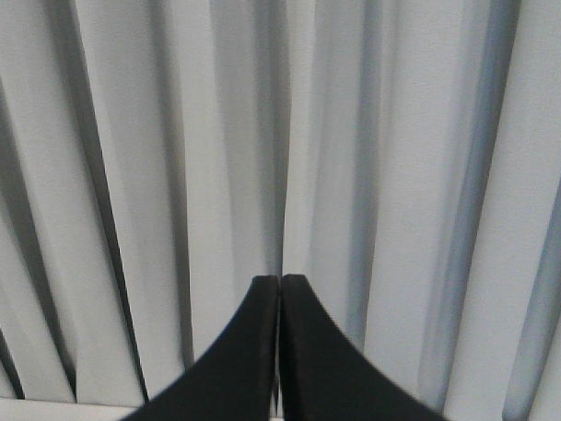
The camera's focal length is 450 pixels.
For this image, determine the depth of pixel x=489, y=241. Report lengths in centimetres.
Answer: Pixel x=489, y=241 sits about 54.2 centimetres away.
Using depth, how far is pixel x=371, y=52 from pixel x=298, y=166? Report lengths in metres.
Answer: Close to 0.146 metres.
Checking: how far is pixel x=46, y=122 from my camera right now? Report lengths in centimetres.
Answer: Depth: 52.5 centimetres.
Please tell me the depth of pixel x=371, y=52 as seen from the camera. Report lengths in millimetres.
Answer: About 485 millimetres.
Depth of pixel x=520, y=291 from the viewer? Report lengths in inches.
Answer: The depth is 22.0 inches.
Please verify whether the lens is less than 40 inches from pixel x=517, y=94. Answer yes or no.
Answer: yes
